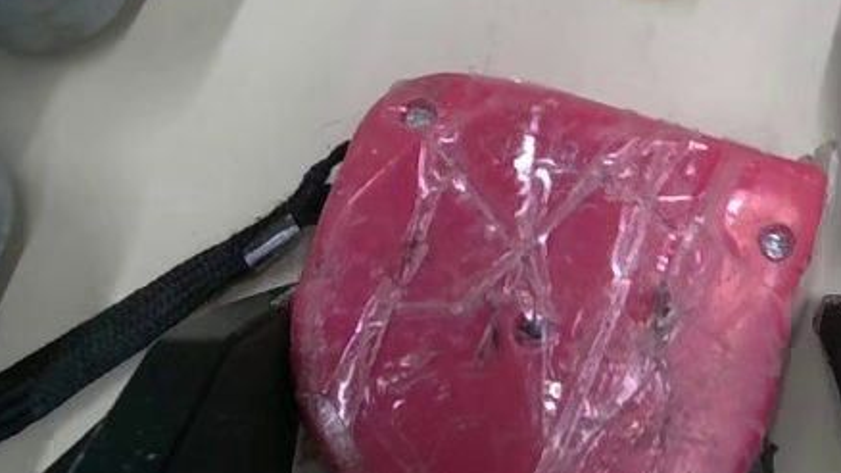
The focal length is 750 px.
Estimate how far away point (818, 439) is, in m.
0.098
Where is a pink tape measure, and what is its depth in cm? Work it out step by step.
Position in the image: (544, 352)
Edge pixels: (299, 276), (777, 394)
Span in pixels = √((777 - 299)² + (394 - 276)²) = 492 px
Physical span ≈ 5.6 cm
Distance from the camera = focal length · physical span / span in pixels = 750 · 5.6 / 492 = 8.5 cm
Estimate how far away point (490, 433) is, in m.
0.079
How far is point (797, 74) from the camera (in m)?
0.110
